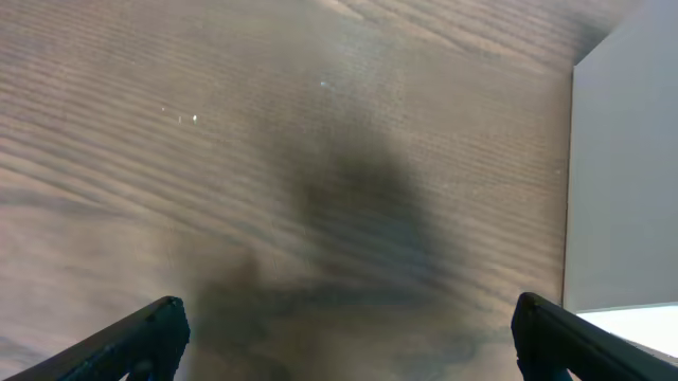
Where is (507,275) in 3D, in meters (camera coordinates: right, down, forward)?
(0.091, 0.046, 0.186)

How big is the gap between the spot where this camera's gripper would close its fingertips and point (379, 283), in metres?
0.083

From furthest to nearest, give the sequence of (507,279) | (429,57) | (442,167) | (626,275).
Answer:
1. (429,57)
2. (442,167)
3. (507,279)
4. (626,275)

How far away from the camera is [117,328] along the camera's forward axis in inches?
2.83

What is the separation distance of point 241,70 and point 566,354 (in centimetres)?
20.9

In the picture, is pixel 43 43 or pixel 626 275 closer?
pixel 626 275

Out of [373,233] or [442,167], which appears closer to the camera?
[373,233]

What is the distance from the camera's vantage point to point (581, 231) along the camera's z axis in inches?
7.47

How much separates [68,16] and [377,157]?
20.9cm

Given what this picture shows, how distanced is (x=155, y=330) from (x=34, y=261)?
121 millimetres

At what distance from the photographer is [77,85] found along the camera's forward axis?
192mm

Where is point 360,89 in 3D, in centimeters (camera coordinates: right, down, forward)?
(1.3, -6.5, 22.1)

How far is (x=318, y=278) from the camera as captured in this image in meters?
0.171

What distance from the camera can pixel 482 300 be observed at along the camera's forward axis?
0.179 m

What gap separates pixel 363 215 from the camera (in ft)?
0.616

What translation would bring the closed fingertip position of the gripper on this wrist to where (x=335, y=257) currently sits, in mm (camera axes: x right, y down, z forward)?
(-2, 0, 81)

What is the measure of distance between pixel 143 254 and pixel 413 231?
13.7cm

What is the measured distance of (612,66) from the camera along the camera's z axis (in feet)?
0.699

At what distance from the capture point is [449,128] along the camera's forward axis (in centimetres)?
22.0

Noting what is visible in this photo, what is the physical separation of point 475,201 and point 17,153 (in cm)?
24.5

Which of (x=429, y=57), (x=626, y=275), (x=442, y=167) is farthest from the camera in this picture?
(x=429, y=57)

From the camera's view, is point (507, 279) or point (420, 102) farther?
point (420, 102)

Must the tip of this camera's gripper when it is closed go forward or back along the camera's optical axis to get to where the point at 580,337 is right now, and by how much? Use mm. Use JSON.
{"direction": "back", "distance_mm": 26}

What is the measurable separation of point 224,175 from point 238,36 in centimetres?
10.0

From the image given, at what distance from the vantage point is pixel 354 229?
18.4 cm

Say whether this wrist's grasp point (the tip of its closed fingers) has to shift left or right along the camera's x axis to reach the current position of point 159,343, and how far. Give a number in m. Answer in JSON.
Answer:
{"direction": "left", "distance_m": 0.043}

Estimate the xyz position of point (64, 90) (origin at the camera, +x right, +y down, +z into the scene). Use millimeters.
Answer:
(-155, -56, 190)
